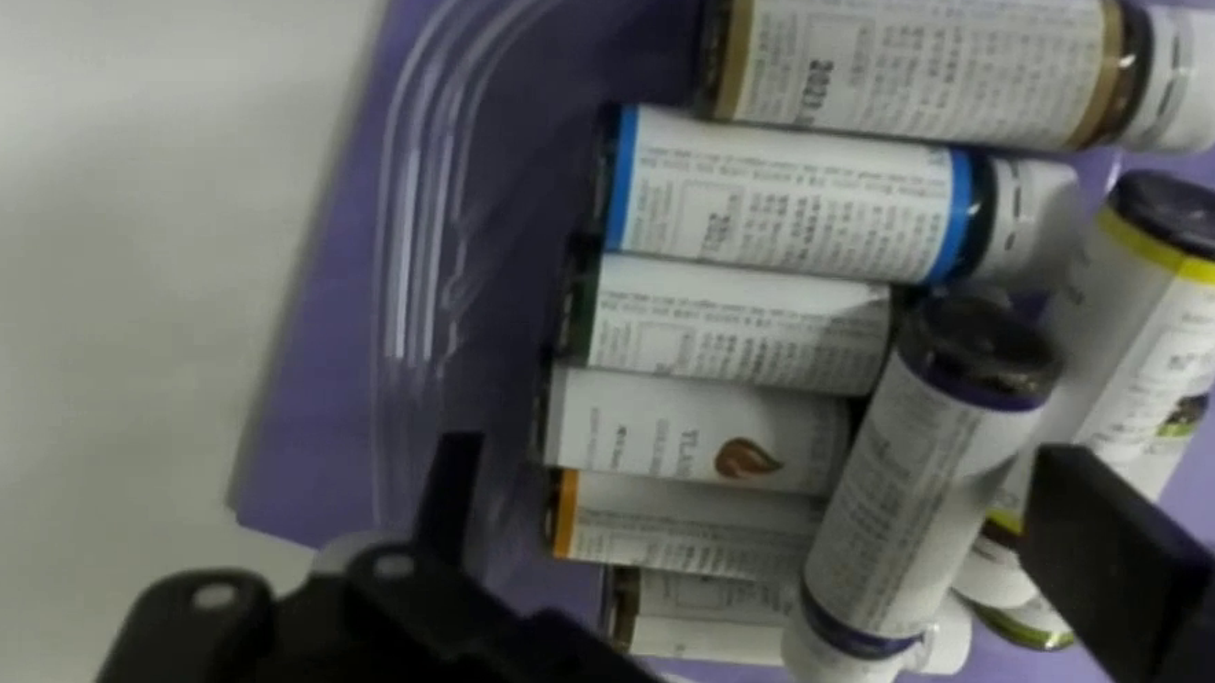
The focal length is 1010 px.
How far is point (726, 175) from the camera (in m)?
0.156
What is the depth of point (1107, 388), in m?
0.153
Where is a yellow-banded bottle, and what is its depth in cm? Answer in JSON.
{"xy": [1137, 330], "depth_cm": 14.7}
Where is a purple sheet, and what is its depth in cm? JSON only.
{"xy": [308, 467], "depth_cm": 23.2}
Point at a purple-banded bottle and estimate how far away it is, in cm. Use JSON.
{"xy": [911, 494], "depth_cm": 16.1}
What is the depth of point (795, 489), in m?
0.190
